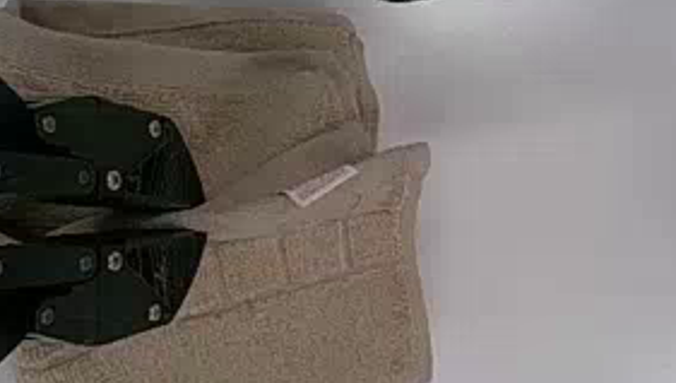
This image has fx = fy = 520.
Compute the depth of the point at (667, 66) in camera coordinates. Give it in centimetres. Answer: ~36.6 centimetres.
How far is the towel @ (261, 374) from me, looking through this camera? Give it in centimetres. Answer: ~25.0 centimetres.
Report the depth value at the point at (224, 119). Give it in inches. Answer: ~9.4 inches.
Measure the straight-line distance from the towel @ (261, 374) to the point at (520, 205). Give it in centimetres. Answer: ~19.7 centimetres.
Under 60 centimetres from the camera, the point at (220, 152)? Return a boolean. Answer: True
